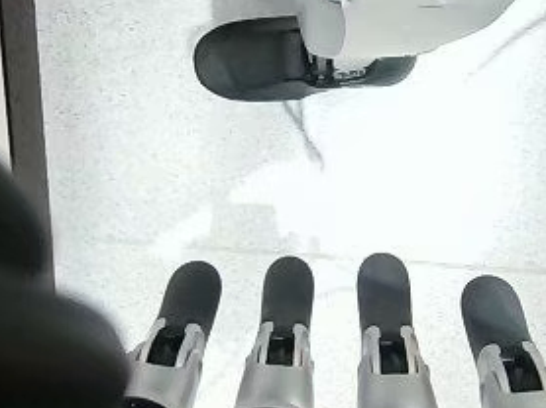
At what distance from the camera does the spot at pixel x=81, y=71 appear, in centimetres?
I'd estimate 52.5 cm.

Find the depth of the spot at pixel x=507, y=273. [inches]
20.1 in.

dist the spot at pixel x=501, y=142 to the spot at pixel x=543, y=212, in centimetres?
I'd say 7.1 cm.

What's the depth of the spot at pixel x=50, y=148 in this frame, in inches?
Close to 21.1 in.

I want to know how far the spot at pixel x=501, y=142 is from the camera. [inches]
Close to 19.6 in.

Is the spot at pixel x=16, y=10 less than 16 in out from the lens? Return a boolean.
False

